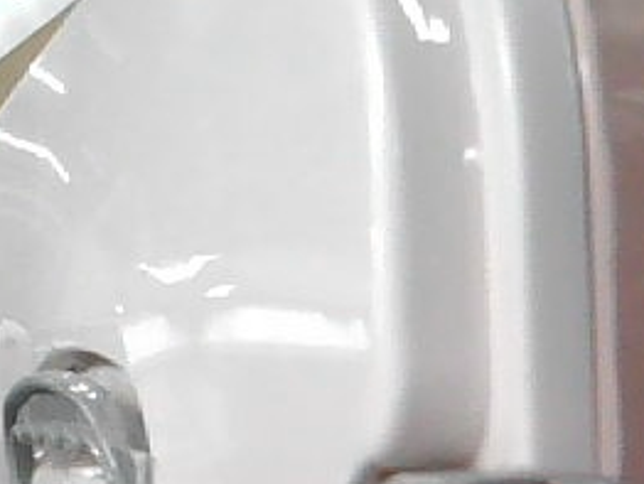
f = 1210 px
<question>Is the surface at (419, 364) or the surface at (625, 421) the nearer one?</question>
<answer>the surface at (419, 364)</answer>
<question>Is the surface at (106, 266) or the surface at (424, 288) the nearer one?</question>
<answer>the surface at (424, 288)</answer>
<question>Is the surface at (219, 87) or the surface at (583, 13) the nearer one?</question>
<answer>the surface at (583, 13)</answer>
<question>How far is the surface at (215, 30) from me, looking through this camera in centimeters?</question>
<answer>15.0 centimetres</answer>
